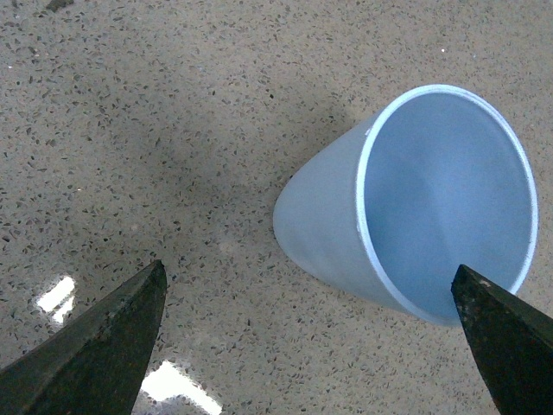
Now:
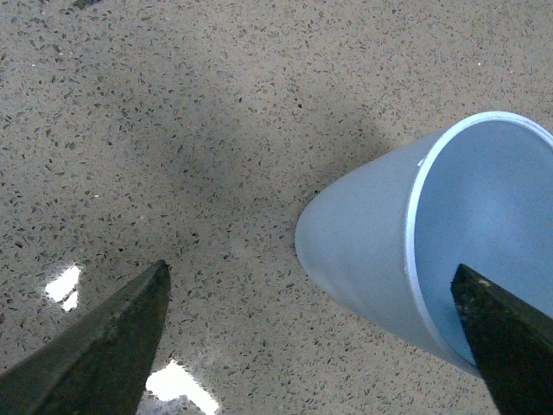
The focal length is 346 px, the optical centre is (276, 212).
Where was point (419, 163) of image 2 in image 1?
[367, 134]
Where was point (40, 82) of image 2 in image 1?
[18, 83]
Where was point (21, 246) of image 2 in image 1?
[8, 240]
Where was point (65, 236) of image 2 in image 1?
[50, 229]
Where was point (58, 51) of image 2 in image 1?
[34, 53]
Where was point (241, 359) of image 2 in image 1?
[227, 339]
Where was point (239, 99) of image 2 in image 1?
[213, 92]
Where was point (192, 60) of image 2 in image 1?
[165, 56]
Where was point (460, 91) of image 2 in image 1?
[425, 76]
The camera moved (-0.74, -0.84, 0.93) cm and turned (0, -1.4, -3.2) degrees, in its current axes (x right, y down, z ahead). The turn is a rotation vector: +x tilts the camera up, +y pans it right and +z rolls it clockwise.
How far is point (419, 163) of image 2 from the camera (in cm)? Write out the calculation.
In image 1: (367, 134)
Lens distortion: small
With the camera's turn undone = (367, 134) rotated by (0, 1.4, 3.2) degrees = (380, 139)
Parallax in x = 380 - 419 = -39 px
Pixels from centre = 380 - 276 = 104 px
Depth = (focal length * move right - pixels from centre * move ahead) / parallax = (346 * (-0.74) - 104 * 0.93) / (-39) = (-256.04 - 96.72) / (-39) = -352.76 / (-39) = 9.0 cm
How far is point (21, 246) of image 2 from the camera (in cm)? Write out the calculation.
In image 1: (8, 240)
Lens distortion: small
With the camera's turn undone = (8, 240) rotated by (0, 1.4, 3.2) degrees = (20, 225)
Parallax in y = 225 - 246 = -21 px
Pixels from centre = 225 - 212 = 13 px
Depth = (focal length * move down - pixels from centre * move ahead) / parallax = (346 * (-0.84) - 13 * 0.93) / (-21) = (-290.64 - 12.09) / (-21) = -302.73 / (-21) = 14.4 cm
